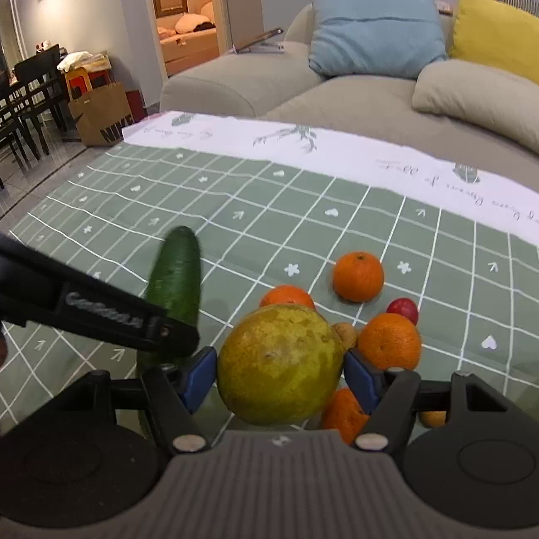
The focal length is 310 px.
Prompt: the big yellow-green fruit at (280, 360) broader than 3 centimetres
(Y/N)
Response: Y

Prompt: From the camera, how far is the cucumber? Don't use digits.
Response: Eighteen centimetres

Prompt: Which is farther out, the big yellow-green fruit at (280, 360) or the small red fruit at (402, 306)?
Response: The small red fruit

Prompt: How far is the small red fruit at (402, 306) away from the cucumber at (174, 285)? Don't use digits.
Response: Sixteen centimetres

